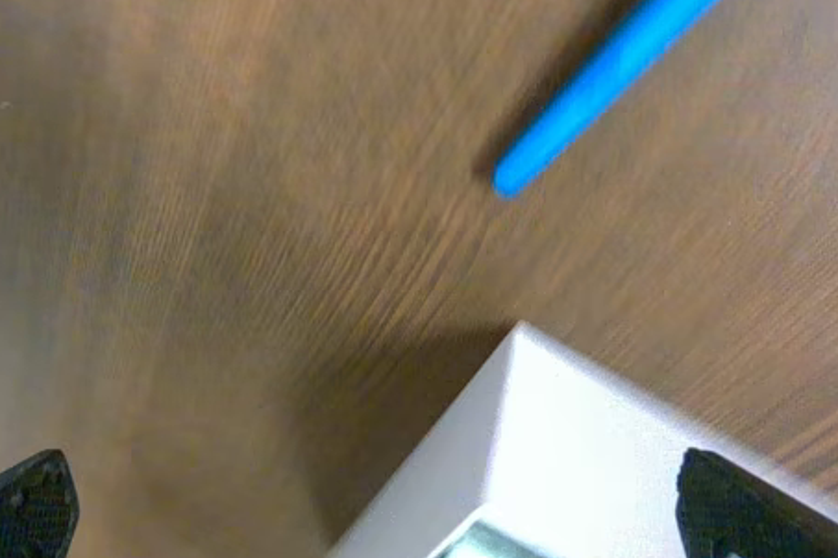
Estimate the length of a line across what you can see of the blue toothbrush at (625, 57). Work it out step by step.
Actual span: about 1.4 cm
Endpoints: (607, 40), (641, 73)
Span in the image = sqrt((641 - 607)^2 + (73 - 40)^2) = 47 px
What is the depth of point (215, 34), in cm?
22.0
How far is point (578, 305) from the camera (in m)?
0.22
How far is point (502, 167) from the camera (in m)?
0.20
